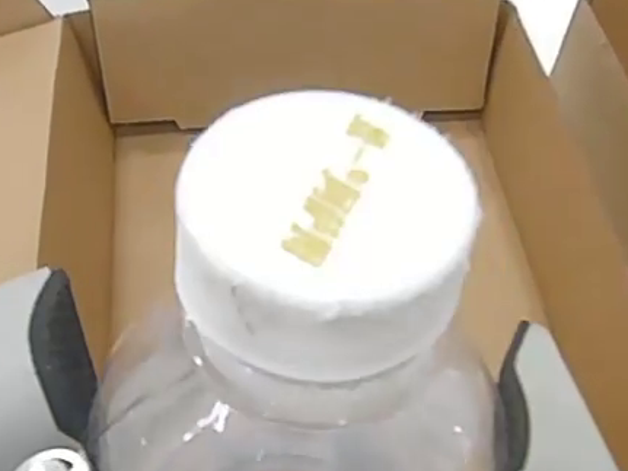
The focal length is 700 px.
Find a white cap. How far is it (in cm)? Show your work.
Position in the image: (330, 218)
Edges: (177, 233), (474, 238)
Size in the image = √((474 − 177)² + (238 − 233)²) = 297 px
True size ≈ 3.3 cm
Depth = focal length × true size / size in the image = 700 × 3.3 / 297 = 7.8 cm
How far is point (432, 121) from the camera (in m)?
0.387
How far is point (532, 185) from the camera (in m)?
0.336
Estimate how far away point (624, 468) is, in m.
0.270
